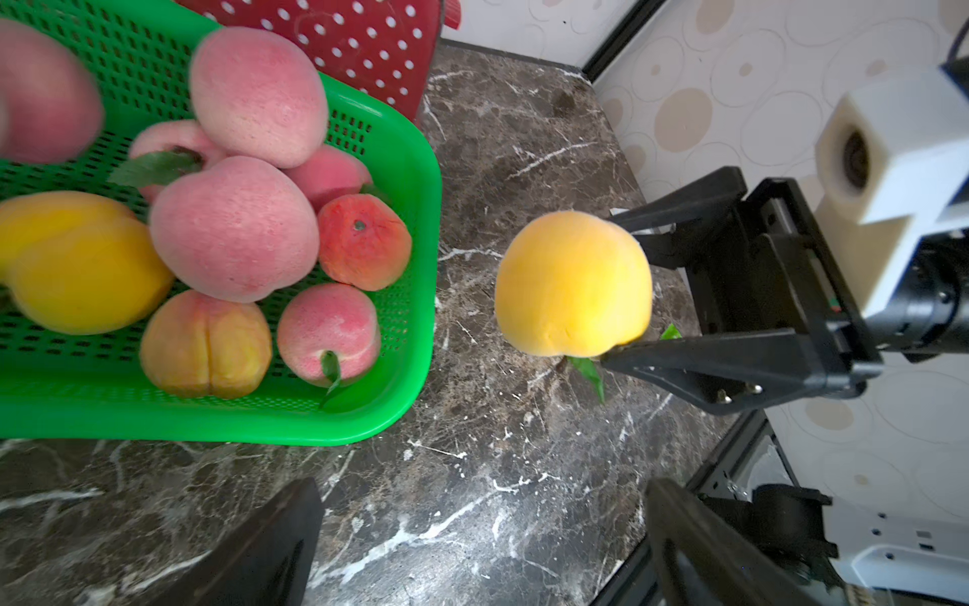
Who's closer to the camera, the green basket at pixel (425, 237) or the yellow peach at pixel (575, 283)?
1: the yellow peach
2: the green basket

1

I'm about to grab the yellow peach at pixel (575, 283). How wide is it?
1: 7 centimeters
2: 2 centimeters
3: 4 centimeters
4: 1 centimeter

1

